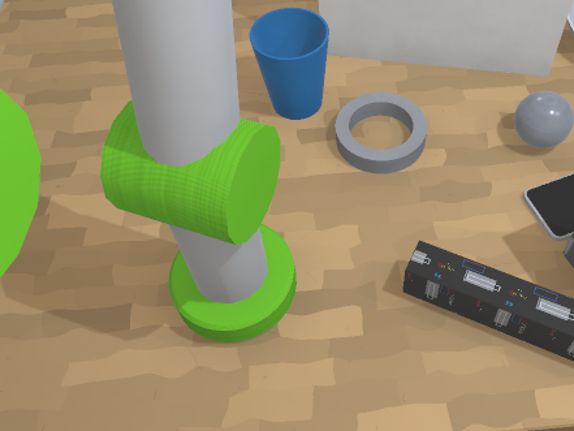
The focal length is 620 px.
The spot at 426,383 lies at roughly 574 mm from the camera.
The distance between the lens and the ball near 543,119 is 662 mm.
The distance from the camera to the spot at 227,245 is 523 mm.
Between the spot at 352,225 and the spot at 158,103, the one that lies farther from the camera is the spot at 352,225.
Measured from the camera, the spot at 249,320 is 591 mm away.
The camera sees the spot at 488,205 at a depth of 675 mm.
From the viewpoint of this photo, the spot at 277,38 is 749 mm away.
